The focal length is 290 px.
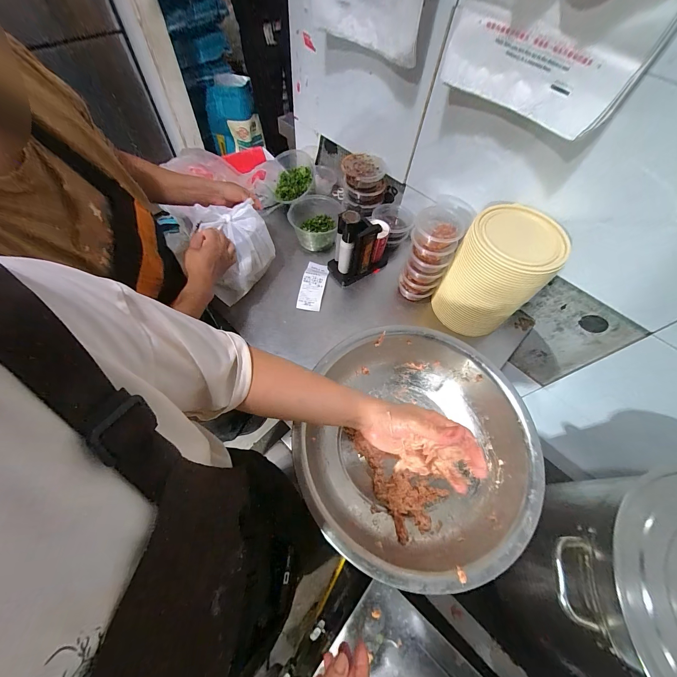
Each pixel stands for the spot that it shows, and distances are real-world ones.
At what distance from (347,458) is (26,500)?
1.452 feet

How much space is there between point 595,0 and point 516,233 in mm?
282

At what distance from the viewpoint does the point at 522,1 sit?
1.269ft

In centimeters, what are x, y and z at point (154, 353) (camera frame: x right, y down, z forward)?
(-14.9, 1.2, 23.5)

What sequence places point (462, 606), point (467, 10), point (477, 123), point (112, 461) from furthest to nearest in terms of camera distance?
1. point (462, 606)
2. point (477, 123)
3. point (467, 10)
4. point (112, 461)

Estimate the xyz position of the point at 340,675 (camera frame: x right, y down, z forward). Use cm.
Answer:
(0.2, 34.3, 29.4)

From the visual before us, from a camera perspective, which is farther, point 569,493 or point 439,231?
point 569,493

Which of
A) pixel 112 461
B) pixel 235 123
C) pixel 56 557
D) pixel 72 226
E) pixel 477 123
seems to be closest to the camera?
pixel 56 557

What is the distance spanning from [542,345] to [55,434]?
2.896ft

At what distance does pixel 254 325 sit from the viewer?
25.07 inches

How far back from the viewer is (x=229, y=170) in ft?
2.571

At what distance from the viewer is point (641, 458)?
710 millimetres

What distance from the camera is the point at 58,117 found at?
381mm

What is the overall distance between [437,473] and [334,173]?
81.8 cm

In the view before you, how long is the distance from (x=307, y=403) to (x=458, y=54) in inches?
23.24

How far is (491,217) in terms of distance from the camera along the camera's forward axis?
1.794 feet

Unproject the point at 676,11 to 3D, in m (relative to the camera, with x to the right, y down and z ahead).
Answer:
(0.371, -0.358, 0.318)

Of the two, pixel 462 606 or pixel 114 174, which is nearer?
pixel 114 174

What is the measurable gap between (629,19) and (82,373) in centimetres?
66.6

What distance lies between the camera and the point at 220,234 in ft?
1.801

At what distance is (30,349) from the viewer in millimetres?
153

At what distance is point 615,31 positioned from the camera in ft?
1.175

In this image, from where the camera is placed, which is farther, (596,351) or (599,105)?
(596,351)
